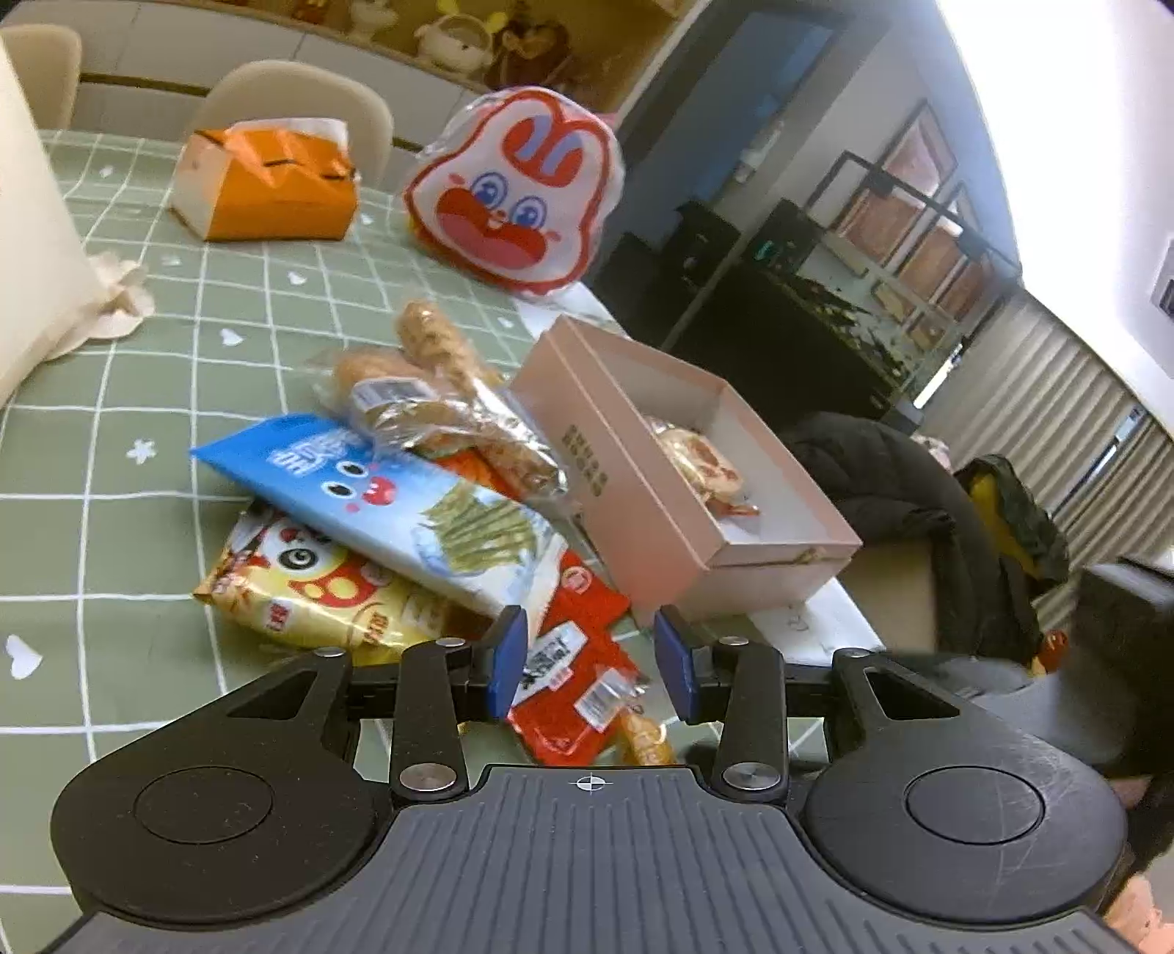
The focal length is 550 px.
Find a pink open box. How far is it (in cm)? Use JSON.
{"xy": [661, 529], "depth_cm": 27.1}
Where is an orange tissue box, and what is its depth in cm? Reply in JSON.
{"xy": [272, 184], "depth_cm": 32.6}
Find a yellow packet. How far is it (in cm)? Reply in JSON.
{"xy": [316, 595], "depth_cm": 16.1}
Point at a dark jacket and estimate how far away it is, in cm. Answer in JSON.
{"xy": [918, 500], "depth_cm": 68.0}
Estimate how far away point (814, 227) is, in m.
2.099
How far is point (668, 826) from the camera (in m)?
0.052
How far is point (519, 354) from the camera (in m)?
0.455
